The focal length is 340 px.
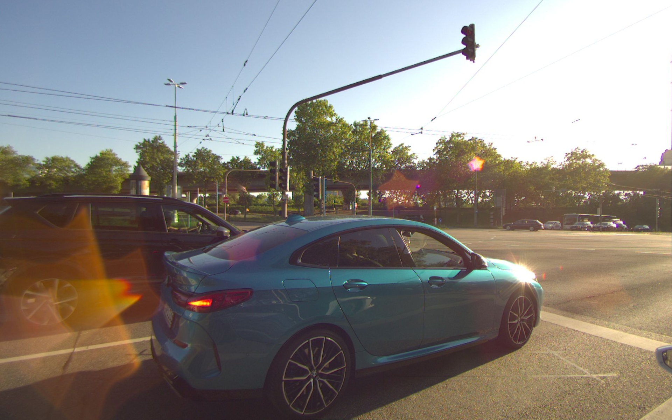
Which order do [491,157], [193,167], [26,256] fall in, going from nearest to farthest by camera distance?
[26,256] → [491,157] → [193,167]

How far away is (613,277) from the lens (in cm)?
840

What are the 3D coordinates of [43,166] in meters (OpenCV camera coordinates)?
(-67.80, -10.06, 79.06)

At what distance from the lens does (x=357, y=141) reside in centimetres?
5504

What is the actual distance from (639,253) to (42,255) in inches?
708

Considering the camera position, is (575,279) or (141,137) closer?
(575,279)

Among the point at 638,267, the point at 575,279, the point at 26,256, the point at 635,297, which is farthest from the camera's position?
the point at 638,267

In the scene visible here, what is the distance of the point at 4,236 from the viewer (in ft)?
13.3

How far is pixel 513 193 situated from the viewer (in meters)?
68.0

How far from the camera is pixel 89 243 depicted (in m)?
4.41

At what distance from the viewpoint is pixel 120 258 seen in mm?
4624

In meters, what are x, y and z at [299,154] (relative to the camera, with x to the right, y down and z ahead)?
(-6.09, -8.74, 54.26)

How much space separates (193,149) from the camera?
74.0m

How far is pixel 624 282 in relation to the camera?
24.7ft

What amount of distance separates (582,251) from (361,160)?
44.1 m

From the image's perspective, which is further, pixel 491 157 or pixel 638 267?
pixel 491 157

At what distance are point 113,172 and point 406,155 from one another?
212ft

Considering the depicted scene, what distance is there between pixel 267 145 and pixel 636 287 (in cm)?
5114

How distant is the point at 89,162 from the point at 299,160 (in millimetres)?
50087

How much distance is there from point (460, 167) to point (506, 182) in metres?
9.61

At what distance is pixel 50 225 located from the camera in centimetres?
424

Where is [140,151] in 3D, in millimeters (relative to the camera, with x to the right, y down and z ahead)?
(-38026, -11289, 66315)

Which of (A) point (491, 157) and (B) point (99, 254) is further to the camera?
(A) point (491, 157)
